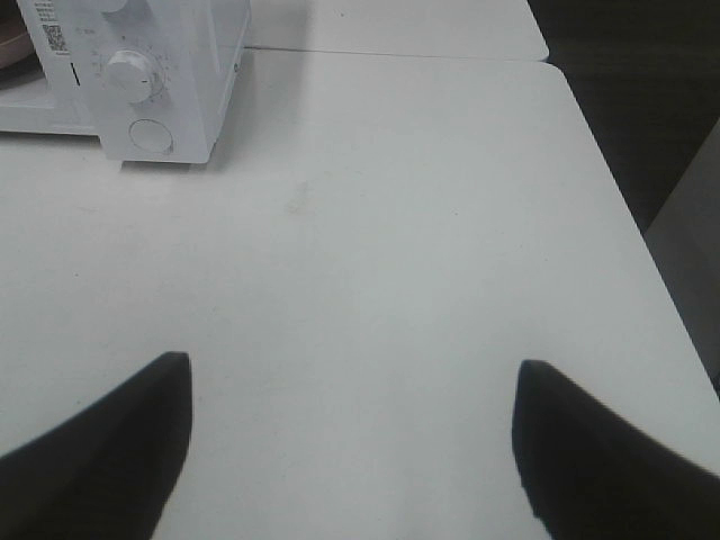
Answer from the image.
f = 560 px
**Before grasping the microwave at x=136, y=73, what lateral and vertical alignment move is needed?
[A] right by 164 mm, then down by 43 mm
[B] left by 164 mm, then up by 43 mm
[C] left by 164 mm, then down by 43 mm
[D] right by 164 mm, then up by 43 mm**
[B]

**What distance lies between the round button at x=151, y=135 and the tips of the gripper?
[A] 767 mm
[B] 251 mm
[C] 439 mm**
[C]

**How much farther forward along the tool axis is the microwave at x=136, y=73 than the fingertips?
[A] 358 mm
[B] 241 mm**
[A]

